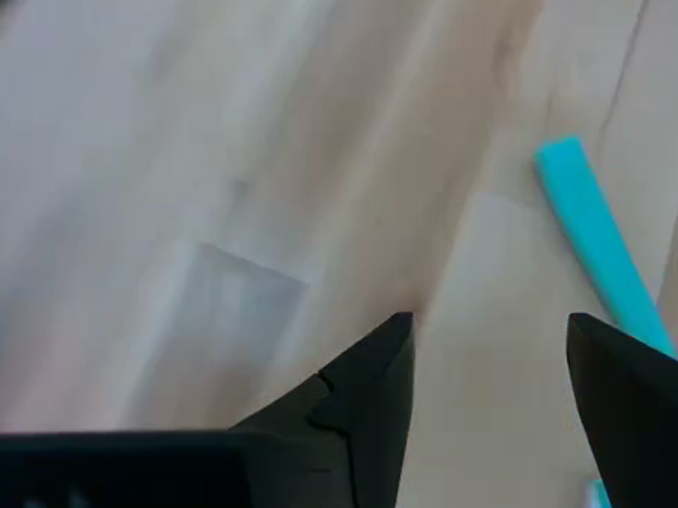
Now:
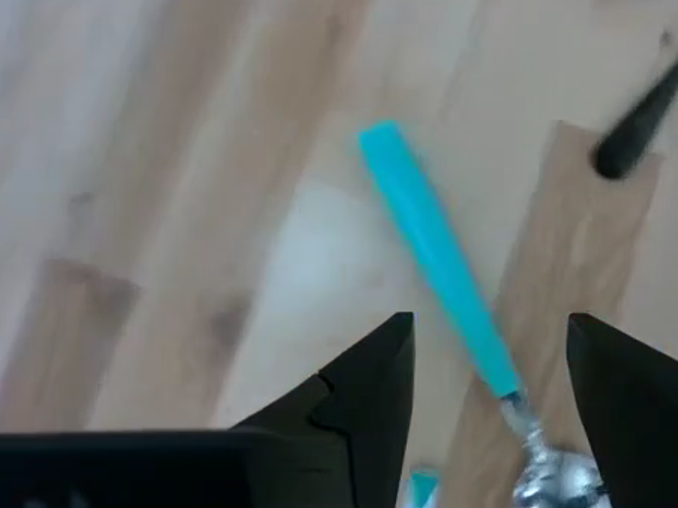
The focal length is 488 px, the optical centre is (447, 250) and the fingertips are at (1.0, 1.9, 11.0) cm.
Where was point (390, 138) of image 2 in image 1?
[571, 148]
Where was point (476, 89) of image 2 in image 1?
[628, 116]
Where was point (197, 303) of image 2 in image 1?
[369, 301]
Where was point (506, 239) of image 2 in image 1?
[659, 254]
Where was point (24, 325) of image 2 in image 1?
[173, 317]
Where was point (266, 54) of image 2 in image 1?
[439, 62]
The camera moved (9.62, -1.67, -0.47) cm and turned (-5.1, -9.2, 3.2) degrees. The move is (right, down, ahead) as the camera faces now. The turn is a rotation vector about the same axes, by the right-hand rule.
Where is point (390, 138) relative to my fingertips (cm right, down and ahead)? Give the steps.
Match in image 1: (571, 148)
Lens distortion: small
Corrected for the turn = (571, 148) rotated by (5.1, 9.2, -3.2) degrees = (655, 85)
Shift in x = 655 - 390 = 265 px
Pixels from centre = 655 - 447 = 208 px
Depth = (focal length · move right - pixels from centre · move ahead) / shift = (488 · 9.62 - 208 · (-0.47)) / 265 = (4694.56 - (-97.76)) / 265 = 4792.32 / 265 = 18.1 cm
Right of the camera = (x - centre x) · depth / focal length = (390 - 447) · 18.1 / 488 = -2.1 cm
Down from the camera = (y - centre y) · depth / focal length = (138 - 250) · 18.1 / 488 = -4.2 cm
From the fingertips = (right, down, depth) - fingertips = (-2.1, -4.2, 18.1) - (1.0, 1.9, 11.0) = (-3.1, -6.1, 7.1) cm
Would the fingertips close on that exact spot? no
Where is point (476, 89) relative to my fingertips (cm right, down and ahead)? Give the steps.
Match in image 1: (628, 116)
Lens distortion: small
Corrected for the turn = (628, 116) rotated by (5.1, 9.2, -3.2) degrees = (721, 42)
Shift in x = 721 - 476 = 245 px
Pixels from centre = 721 - 447 = 274 px
Depth = (focal length · move right - pixels from centre · move ahead) / shift = (488 · 9.62 - 274 · (-0.47)) / 245 = (4694.56 - (-128.78)) / 245 = 4823.34 / 245 = 19.7 cm
Right of the camera = (x - centre x) · depth / focal length = (476 - 447) · 19.7 / 488 = 1.2 cm
Down from the camera = (y - centre y) · depth / focal length = (89 - 250) · 19.7 / 488 = -6.5 cm
From the fingertips = (right, down, depth) - fingertips = (1.2, -6.5, 19.7) - (1.0, 1.9, 11.0) = (0.2, -8.4, 8.7) cm
Would the fingertips close on that exact spot? no
